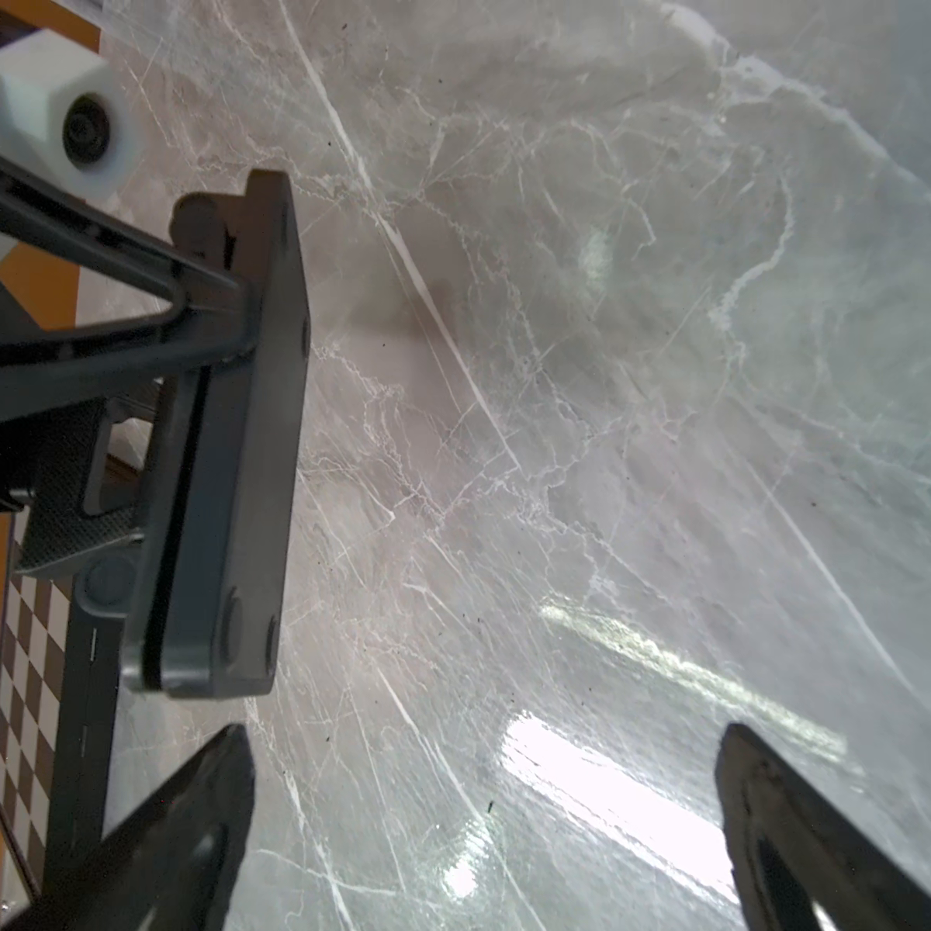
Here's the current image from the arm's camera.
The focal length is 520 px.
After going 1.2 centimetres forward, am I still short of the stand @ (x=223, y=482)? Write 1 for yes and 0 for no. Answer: 1
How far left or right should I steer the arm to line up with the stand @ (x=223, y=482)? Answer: 5.0 centimetres left
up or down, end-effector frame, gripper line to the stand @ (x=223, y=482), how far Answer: 4.0 centimetres up
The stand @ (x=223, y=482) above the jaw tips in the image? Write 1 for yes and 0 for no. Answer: 1
